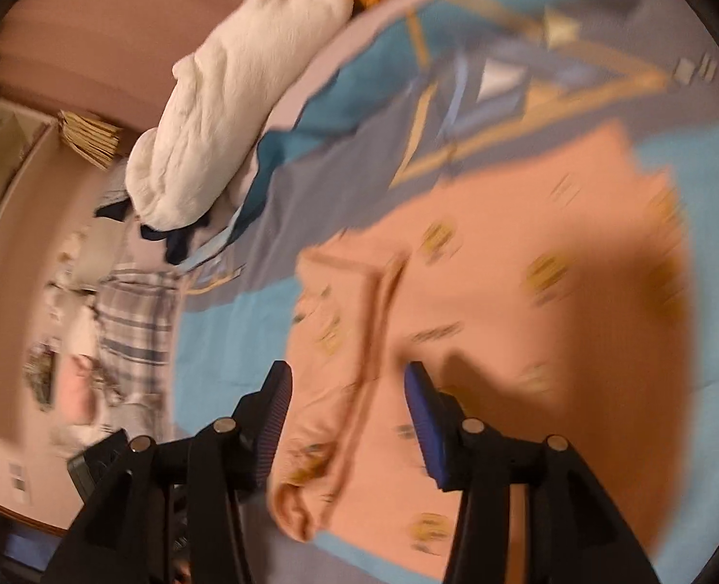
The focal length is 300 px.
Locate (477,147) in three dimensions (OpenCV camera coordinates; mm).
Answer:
(81, -98, 173)

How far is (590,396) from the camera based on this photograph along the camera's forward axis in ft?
0.294

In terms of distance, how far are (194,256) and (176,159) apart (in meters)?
0.335

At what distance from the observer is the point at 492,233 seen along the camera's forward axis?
14.4 centimetres

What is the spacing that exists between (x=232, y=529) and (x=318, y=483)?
0.160m

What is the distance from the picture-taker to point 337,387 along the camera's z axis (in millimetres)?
186

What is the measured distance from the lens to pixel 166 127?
32.0 centimetres

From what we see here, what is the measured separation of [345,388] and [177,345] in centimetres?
56.8

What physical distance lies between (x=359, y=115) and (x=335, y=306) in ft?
0.671

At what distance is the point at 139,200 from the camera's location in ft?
1.377

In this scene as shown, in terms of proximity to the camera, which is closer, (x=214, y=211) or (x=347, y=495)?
(x=347, y=495)

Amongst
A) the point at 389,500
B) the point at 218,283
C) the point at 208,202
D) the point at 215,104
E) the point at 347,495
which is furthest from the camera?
the point at 218,283

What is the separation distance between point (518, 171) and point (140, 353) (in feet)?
3.233

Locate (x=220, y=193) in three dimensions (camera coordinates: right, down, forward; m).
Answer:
(-0.242, -0.174, 0.457)

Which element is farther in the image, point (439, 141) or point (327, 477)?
point (439, 141)

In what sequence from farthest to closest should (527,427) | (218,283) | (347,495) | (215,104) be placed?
(218,283), (215,104), (347,495), (527,427)

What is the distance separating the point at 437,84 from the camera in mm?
208

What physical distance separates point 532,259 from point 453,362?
6.6 centimetres

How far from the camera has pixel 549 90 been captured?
0.136 meters

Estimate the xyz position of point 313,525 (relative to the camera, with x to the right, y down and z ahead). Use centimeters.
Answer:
(-3.4, 17.8, 17.3)

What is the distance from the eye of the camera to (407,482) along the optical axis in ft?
0.463

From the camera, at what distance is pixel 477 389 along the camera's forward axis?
0.429ft

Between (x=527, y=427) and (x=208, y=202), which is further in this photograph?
(x=208, y=202)
